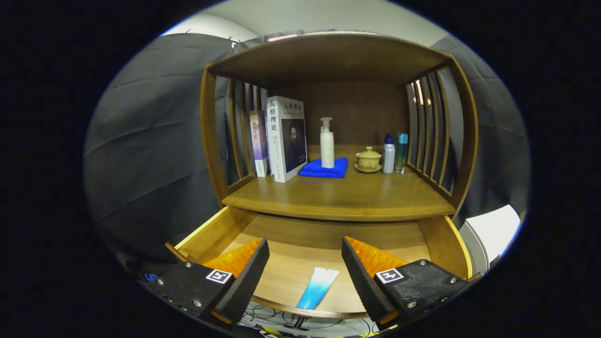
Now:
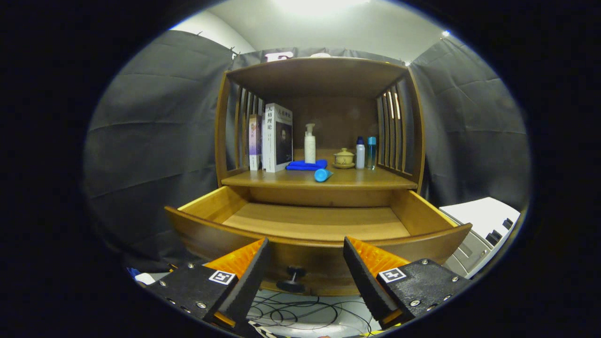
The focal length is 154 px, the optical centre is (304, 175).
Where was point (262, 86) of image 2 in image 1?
[263, 74]
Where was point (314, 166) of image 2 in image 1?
[333, 172]
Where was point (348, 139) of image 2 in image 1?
[373, 132]
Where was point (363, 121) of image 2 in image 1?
[392, 111]
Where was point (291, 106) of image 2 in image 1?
[302, 95]
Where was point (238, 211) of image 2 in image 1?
[246, 227]
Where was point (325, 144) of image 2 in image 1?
[345, 139]
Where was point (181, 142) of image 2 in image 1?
[185, 142]
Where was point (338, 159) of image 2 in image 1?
[362, 162]
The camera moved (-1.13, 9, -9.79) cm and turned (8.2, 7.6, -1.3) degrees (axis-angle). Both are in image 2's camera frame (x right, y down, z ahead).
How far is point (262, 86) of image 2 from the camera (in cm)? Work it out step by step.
Same point in image 1: (263, 74)
Lens distortion: too large to triangulate
Depth by eye ≈ 47.6 cm
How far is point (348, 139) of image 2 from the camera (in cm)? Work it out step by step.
Same point in image 1: (373, 132)
Lens distortion: too large to triangulate
Depth by eye ≈ 65.1 cm
